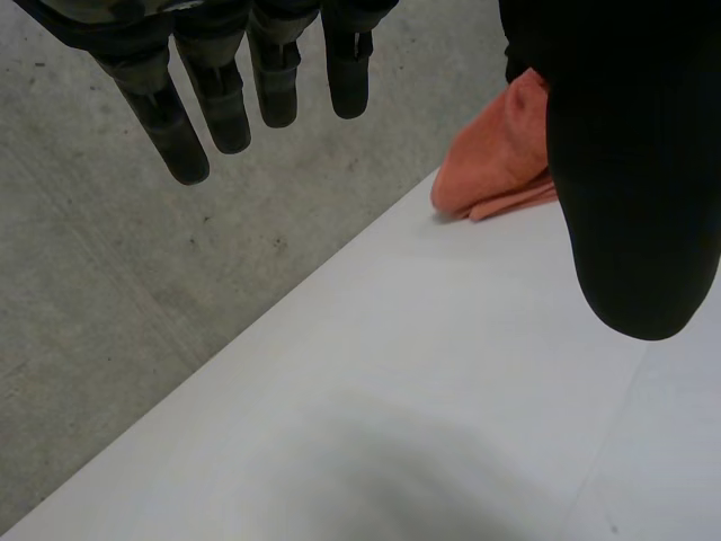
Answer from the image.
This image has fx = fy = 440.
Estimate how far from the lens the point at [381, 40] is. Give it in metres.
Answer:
0.85m
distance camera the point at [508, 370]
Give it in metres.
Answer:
0.30m
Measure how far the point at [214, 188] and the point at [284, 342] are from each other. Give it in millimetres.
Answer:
269mm
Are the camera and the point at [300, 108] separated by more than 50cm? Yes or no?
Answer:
yes
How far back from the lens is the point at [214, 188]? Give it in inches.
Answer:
26in
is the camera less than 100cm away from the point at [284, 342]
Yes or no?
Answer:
yes
